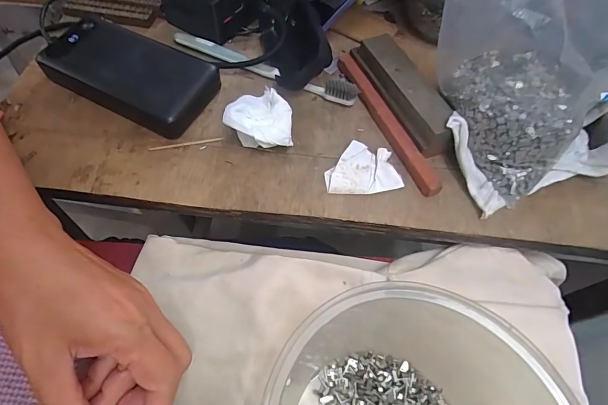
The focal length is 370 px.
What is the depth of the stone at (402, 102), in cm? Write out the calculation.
Opposite edges: (362, 40), (444, 151)
Physical size ≈ 11.0 cm
Apparent size = √((444 - 362)² + (151 - 40)²) = 138 px
Depth = focal length × physical size / apparent size = 370 × 11.0 / 138 = 29.5 cm
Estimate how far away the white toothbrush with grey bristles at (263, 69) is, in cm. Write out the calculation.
Opposite edges: (173, 39), (357, 96)
Physical size ≈ 17.3 cm
Apparent size = √((357 - 173)² + (96 - 39)²) = 193 px
Depth = focal length × physical size / apparent size = 370 × 17.3 / 193 = 33.2 cm
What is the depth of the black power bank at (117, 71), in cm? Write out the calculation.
Opposite edges: (58, 37), (205, 108)
Physical size ≈ 14.4 cm
Apparent size = √((205 - 58)² + (108 - 37)²) = 163 px
Depth = focal length × physical size / apparent size = 370 × 14.4 / 163 = 32.7 cm
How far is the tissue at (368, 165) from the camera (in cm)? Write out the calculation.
Opposite edges: (323, 178), (401, 178)
Physical size ≈ 5.8 cm
Apparent size = 401 - 323 = 78 px
Depth = focal length × physical size / apparent size = 370 × 5.8 / 78 = 27.5 cm
